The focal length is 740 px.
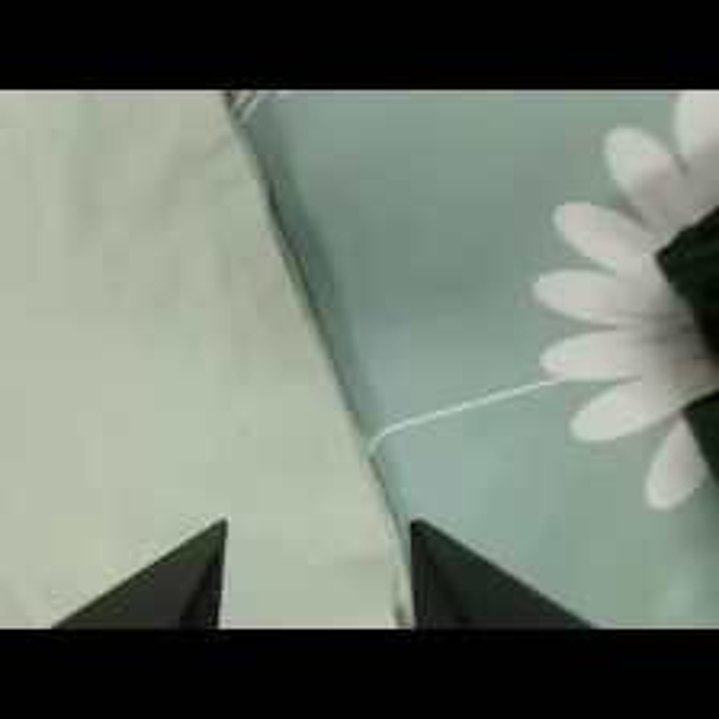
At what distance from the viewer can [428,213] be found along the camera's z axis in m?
0.23

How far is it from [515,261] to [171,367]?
0.14 m

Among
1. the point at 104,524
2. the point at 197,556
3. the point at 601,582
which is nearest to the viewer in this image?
the point at 197,556

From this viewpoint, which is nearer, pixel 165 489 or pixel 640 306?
pixel 640 306

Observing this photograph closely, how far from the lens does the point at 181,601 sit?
14.7 centimetres

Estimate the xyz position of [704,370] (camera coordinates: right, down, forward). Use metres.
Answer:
(0.110, -0.008, 0.206)

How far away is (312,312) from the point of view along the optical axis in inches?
10.28

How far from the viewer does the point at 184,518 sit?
1.048ft

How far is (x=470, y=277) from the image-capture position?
0.23 m

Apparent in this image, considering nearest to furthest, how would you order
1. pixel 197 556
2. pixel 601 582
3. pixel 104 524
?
pixel 197 556 < pixel 601 582 < pixel 104 524

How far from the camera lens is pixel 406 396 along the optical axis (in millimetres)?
252

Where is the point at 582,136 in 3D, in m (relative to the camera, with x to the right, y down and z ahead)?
(0.075, -0.073, 0.204)

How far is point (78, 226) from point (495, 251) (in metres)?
0.17

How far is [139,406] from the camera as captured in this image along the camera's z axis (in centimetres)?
31.2

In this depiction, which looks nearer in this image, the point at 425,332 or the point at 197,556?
the point at 197,556

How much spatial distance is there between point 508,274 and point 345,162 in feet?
0.21

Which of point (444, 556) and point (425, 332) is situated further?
point (425, 332)

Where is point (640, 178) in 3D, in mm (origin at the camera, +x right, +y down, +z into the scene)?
(89, -60, 200)

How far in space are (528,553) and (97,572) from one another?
0.693 ft

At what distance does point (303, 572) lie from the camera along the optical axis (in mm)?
297

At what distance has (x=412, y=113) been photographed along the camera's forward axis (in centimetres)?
22.3

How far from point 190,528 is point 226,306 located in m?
0.10

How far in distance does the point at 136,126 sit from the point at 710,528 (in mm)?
235
